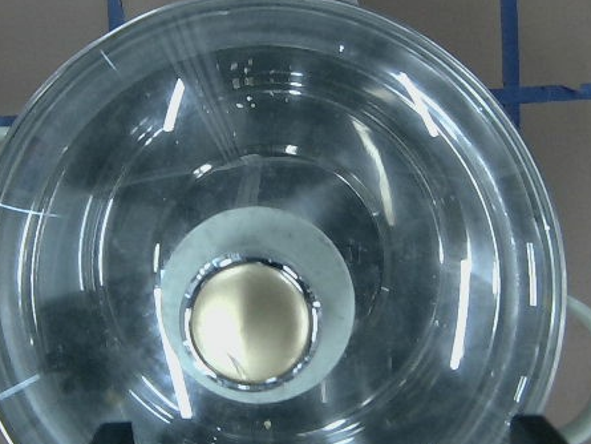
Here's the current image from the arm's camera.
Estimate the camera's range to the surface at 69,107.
25.4 cm.
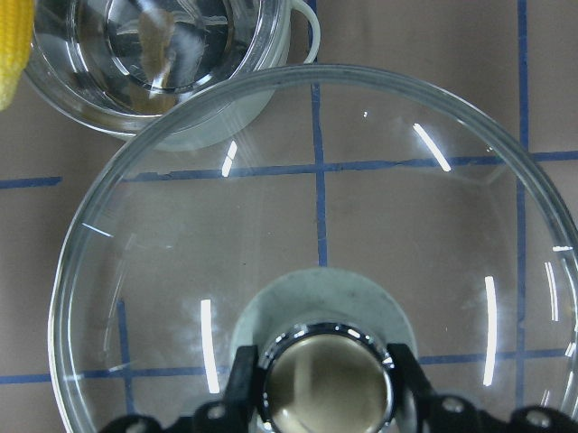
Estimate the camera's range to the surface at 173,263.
46.5 cm.
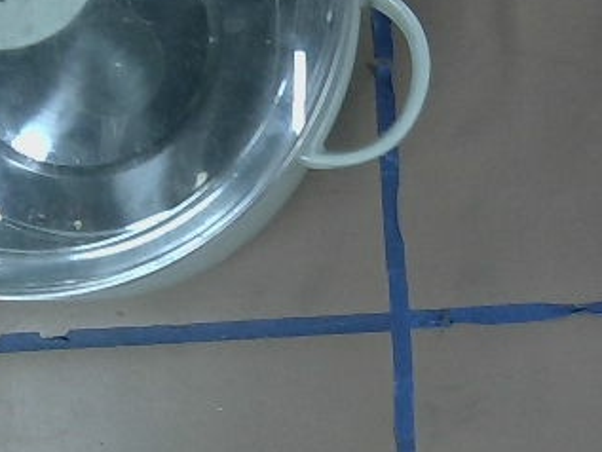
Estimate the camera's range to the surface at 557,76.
46.6 cm.
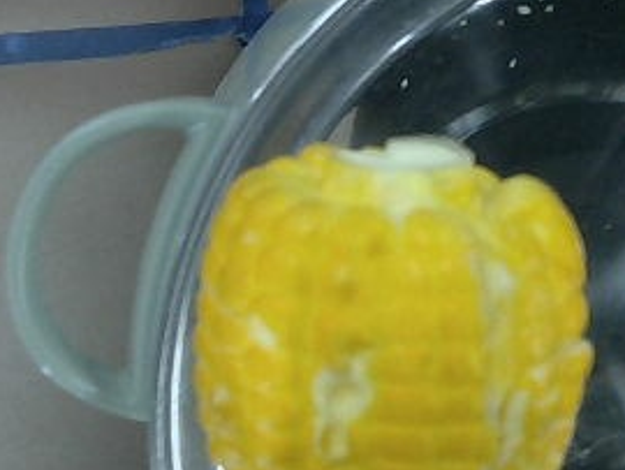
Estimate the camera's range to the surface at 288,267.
13.1 cm.
